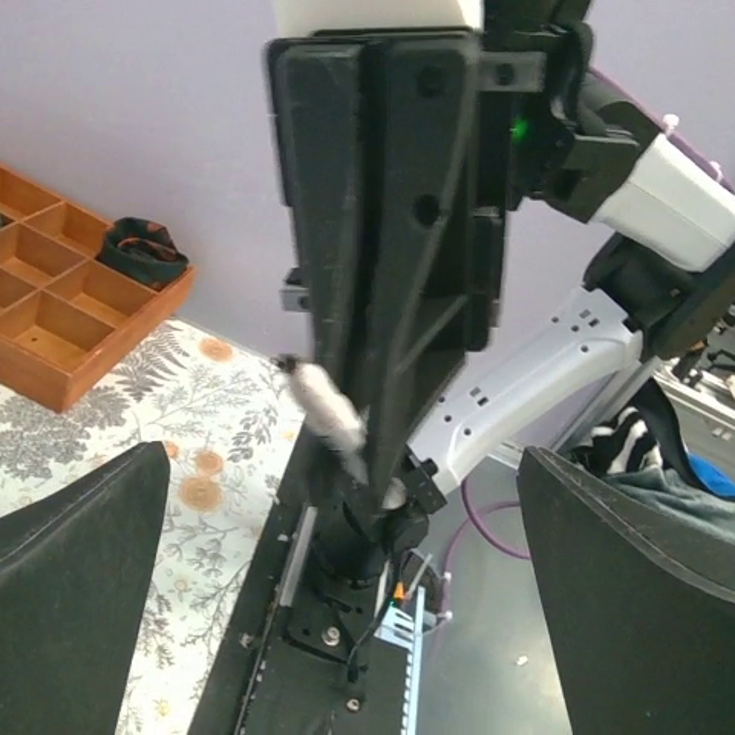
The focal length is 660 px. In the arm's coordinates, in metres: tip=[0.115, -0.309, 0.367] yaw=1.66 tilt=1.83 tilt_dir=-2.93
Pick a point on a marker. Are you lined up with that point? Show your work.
Marker: at (323, 408)
Spot straight below the gripper: below the picture
Gap right in the picture ≈ -0.007 m
Gap up in the picture ≈ 0.013 m
Picture right, in the arm's axes = (cos(yaw), sin(yaw)) = (cos(1.66), sin(1.66)) = (-0.089, 0.996)
Picture up, in the arm's axes = (-sin(yaw), cos(yaw)) = (-0.996, -0.089)
Move = gap right * picture right + gap up * picture up = -0.007 * (-0.089, 0.996) + 0.013 * (-0.996, -0.089) = (-0.012, -0.008) m
Goal = tip + move = (0.115, -0.309) + (-0.012, -0.008) = (0.103, -0.317) m
Length of the move = sqrt((-0.012)^2 + (-0.008)^2) = 0.014 m
Lined up (within 0.02 m)? 0.014 < 0.02, so yes
